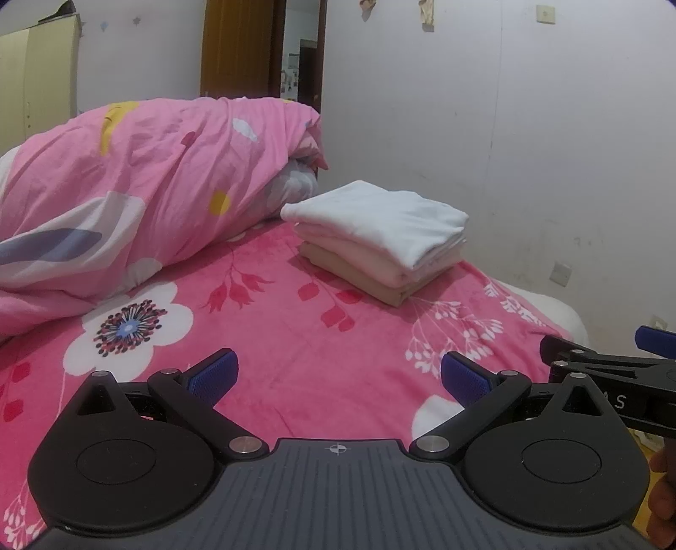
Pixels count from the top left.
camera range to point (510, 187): 45.4 in.
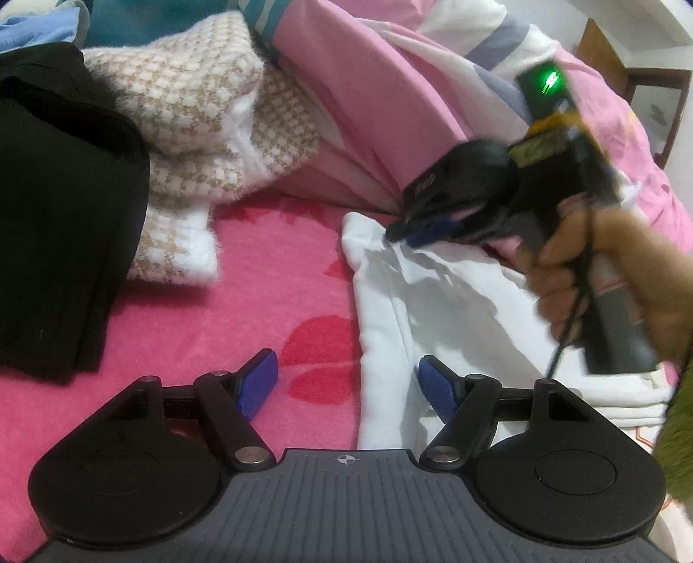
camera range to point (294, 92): 10.7 in.
